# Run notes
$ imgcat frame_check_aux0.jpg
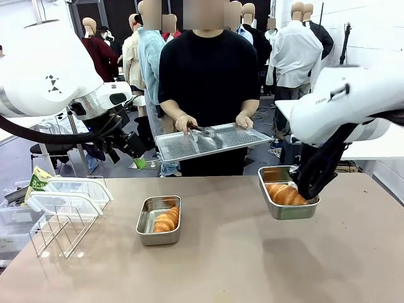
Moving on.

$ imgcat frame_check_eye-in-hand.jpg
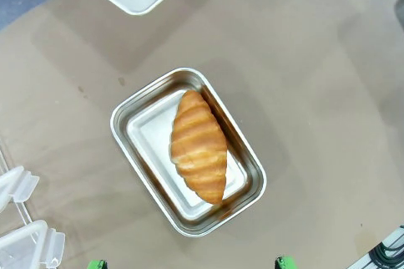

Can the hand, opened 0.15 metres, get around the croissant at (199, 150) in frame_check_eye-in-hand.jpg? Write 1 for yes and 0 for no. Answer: 1
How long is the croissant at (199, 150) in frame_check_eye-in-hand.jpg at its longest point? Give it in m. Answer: 0.119
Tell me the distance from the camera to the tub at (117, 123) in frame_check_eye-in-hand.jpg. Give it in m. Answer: 0.365
